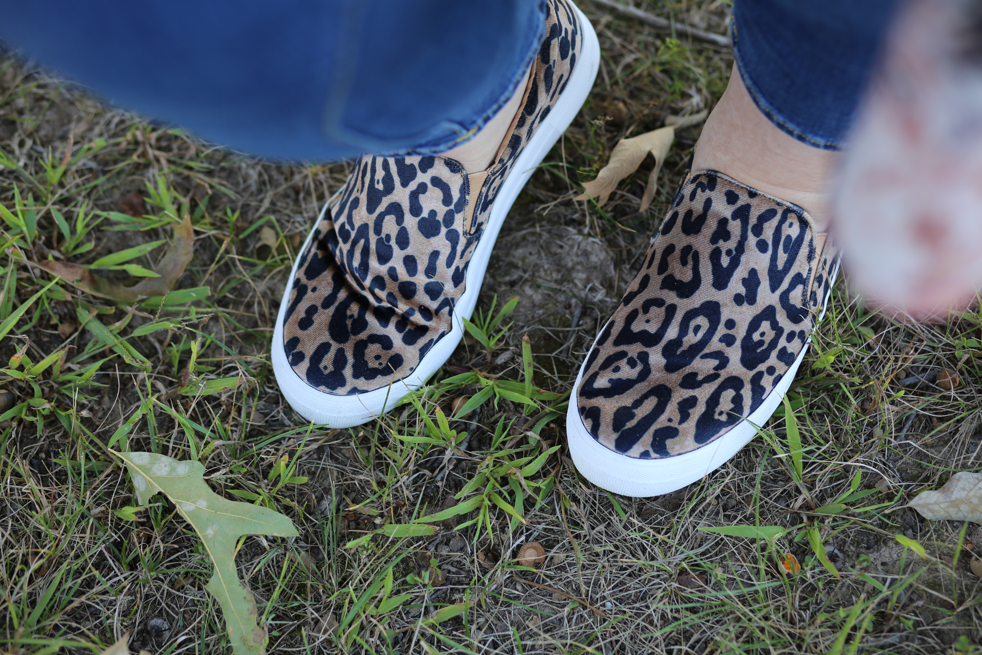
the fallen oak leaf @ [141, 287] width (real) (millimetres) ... 43
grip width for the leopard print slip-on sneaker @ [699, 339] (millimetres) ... 84
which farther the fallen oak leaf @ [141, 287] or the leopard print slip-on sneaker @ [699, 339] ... fallen oak leaf
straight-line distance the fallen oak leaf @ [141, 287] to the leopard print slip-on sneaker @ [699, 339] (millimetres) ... 292
